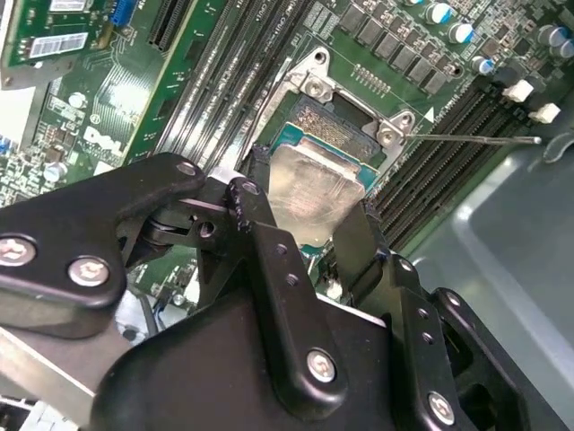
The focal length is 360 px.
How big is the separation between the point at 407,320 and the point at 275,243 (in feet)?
0.123

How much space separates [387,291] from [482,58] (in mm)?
134

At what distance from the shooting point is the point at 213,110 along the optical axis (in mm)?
182

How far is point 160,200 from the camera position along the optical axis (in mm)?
90

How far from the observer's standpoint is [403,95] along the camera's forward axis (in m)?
0.181

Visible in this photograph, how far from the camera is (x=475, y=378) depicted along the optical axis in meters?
0.093

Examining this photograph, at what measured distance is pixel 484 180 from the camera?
206 mm

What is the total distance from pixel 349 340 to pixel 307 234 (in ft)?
0.265

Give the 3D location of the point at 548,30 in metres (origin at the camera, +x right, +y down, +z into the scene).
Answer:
(0.122, -0.085, 0.163)

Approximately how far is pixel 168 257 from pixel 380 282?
0.159 metres

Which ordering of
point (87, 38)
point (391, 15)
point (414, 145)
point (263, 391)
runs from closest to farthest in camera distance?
1. point (263, 391)
2. point (87, 38)
3. point (391, 15)
4. point (414, 145)

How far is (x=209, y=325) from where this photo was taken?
0.216 ft

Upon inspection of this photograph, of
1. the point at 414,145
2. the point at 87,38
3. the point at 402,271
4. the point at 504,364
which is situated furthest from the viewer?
the point at 414,145

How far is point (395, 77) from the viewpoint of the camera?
17.6 centimetres

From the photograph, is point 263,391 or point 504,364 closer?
point 263,391

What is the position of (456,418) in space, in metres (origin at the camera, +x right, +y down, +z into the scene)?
(0.032, 0.039, 0.066)

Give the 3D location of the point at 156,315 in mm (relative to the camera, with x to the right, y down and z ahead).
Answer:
(-83, 65, 227)

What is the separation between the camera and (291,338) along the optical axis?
0.208 feet

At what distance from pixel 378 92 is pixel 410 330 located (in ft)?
0.433

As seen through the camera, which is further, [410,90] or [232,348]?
[410,90]

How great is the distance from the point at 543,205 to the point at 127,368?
0.631 feet

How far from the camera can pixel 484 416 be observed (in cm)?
8.7

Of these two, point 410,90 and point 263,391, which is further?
point 410,90
